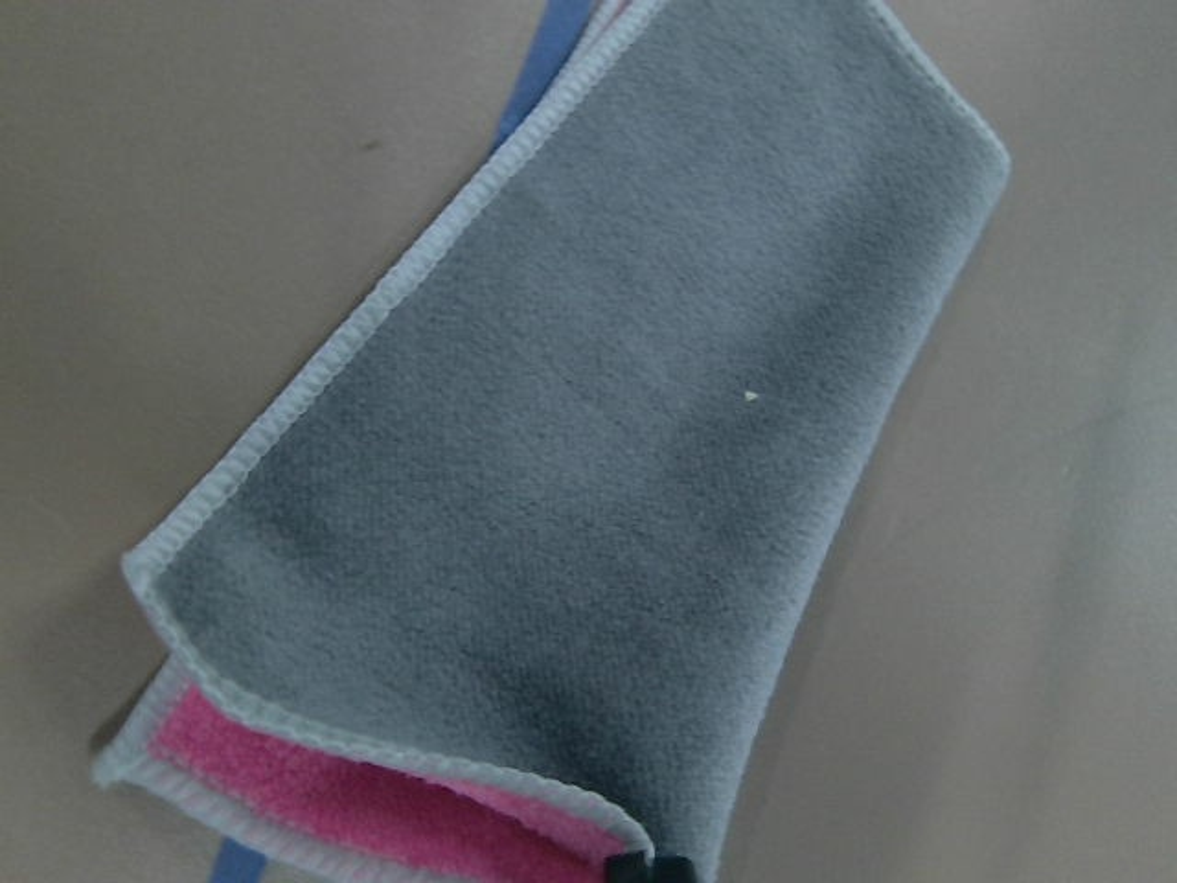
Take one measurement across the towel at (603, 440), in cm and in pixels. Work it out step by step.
Real span ≈ 13.5 cm
Edges: (337, 329), (831, 536)
Span in pixels = √((831 − 337)² + (536 − 329)²) = 536 px
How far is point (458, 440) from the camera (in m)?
0.189
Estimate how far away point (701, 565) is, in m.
0.206
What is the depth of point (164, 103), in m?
0.164
